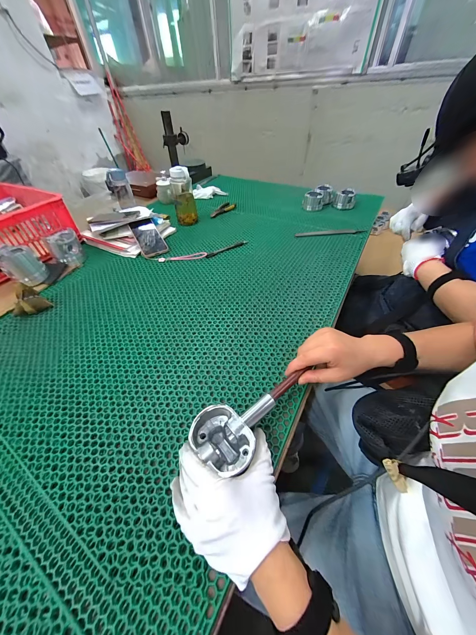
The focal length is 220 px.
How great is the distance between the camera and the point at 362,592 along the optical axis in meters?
0.292

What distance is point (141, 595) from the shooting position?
232 mm

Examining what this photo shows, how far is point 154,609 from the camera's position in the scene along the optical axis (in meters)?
0.226

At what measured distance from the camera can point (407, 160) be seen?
68.04 inches

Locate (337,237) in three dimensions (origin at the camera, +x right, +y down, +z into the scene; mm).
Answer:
(320, -256, 716)

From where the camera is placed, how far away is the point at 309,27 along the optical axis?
57.89 inches

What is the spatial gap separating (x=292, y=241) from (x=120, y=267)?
0.539 meters

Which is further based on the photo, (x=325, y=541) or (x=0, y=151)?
(x=0, y=151)

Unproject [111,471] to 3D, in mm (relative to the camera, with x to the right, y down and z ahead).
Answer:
(-173, 211, 307)

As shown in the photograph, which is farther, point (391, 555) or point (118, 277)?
point (118, 277)

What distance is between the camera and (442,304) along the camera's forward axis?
1.573ft

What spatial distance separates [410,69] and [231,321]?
2.191 m

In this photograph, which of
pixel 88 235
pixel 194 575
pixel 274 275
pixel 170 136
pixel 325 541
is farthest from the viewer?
pixel 170 136

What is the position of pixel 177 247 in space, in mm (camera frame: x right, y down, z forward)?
(-196, -226, 725)

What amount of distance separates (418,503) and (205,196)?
3.767ft

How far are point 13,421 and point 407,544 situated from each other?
0.582 meters

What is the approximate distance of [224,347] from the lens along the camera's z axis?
445 mm

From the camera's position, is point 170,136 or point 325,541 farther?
point 170,136

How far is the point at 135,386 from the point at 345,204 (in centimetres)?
94.6

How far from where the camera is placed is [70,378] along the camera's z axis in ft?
1.350

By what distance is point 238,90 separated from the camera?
1.804m

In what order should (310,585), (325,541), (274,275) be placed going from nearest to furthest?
(310,585), (325,541), (274,275)

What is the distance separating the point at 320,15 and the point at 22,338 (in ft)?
8.002
